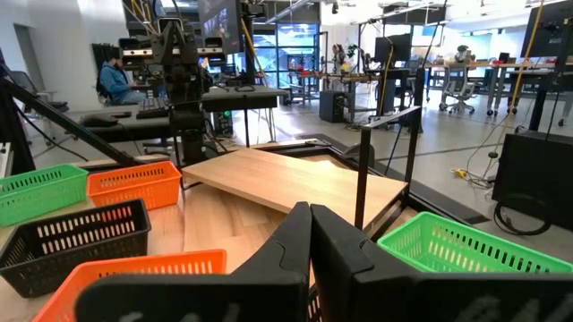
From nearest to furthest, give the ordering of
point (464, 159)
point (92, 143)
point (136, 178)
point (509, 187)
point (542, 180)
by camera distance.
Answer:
1. point (136, 178)
2. point (92, 143)
3. point (542, 180)
4. point (509, 187)
5. point (464, 159)

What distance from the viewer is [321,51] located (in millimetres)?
4199

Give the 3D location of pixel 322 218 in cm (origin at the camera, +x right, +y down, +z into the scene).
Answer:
(1.2, 1.7, 9.0)

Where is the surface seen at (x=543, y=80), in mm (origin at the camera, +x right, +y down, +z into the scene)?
(2239, -720, 2487)

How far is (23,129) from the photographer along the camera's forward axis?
619 millimetres

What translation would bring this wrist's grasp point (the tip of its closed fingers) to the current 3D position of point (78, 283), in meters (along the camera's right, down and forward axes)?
(-0.218, 0.101, 0.179)

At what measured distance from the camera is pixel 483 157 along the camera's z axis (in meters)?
3.346

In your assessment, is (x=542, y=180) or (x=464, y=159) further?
(x=464, y=159)

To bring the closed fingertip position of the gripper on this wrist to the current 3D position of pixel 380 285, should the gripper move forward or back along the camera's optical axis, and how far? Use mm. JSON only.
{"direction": "back", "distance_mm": 60}

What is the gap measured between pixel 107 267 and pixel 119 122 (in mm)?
860

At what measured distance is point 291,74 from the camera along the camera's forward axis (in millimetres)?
4333

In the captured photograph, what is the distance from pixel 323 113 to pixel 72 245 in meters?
4.580

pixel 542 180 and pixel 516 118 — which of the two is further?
pixel 516 118

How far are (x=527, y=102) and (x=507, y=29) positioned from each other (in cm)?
149.1

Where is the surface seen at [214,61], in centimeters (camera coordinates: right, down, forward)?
(-13.6, -20.0, 56.2)

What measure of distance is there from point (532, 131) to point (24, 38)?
5229 mm

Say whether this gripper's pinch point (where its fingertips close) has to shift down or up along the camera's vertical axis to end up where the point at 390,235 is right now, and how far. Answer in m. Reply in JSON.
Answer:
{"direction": "down", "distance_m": 0.065}

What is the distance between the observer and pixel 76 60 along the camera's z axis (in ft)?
11.866

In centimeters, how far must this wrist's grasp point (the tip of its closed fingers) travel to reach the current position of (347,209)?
33.1

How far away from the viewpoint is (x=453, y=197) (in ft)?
8.051

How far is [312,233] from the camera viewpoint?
0.085 m

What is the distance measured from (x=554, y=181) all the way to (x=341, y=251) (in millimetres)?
2579

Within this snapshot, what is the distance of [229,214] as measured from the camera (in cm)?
51.1

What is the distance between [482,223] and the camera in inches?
80.77

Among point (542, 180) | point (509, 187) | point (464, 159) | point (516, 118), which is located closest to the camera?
point (542, 180)

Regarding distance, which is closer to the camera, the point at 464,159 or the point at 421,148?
the point at 464,159

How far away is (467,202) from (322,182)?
2.342 meters
